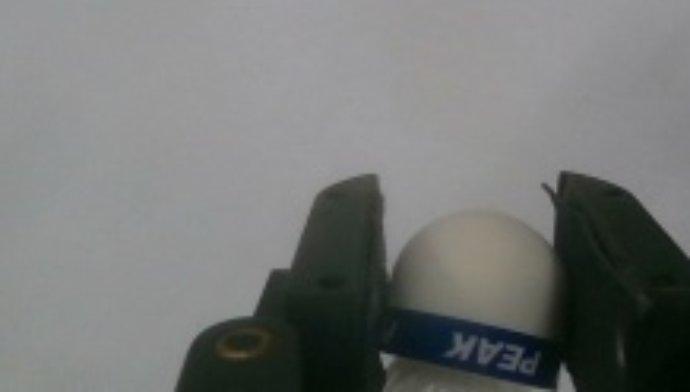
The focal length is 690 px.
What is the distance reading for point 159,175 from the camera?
293mm

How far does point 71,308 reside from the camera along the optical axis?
276 millimetres

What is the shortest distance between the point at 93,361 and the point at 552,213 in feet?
0.691

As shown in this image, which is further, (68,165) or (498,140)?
(498,140)

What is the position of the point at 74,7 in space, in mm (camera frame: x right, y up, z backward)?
(-114, 80, -300)

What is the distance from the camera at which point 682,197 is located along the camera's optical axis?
1.119 feet

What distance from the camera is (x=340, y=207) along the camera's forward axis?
0.095 metres

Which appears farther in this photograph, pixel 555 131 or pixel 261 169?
pixel 555 131

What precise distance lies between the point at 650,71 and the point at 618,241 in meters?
0.308

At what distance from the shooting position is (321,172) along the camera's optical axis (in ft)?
1.008

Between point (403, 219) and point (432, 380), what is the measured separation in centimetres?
22.3

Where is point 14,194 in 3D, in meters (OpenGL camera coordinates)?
(-0.129, 0.001, -0.281)

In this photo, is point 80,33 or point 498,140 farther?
point 498,140

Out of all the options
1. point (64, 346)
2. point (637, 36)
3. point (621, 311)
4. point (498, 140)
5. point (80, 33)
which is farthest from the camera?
point (637, 36)

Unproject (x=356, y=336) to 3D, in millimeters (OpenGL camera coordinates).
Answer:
(1, -15, -76)

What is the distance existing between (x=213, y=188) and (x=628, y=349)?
240 mm

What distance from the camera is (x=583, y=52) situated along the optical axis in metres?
0.347

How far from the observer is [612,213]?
8.9 centimetres

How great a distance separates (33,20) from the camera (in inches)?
11.65

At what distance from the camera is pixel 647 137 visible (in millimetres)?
344

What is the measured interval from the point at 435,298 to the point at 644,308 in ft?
0.087

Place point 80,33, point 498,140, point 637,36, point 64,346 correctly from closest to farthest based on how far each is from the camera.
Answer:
point 64,346, point 80,33, point 498,140, point 637,36
